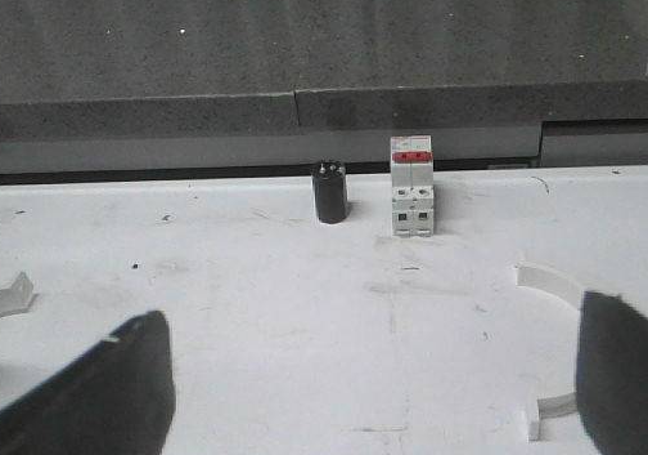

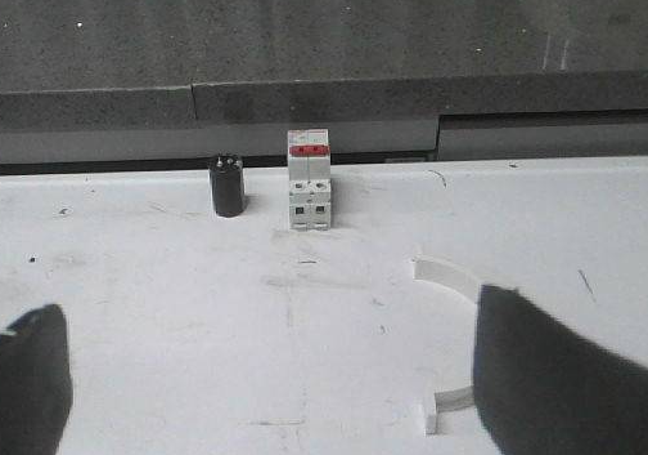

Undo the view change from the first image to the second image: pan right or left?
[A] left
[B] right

A

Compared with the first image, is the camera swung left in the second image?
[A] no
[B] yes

A

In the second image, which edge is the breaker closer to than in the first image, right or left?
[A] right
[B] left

B

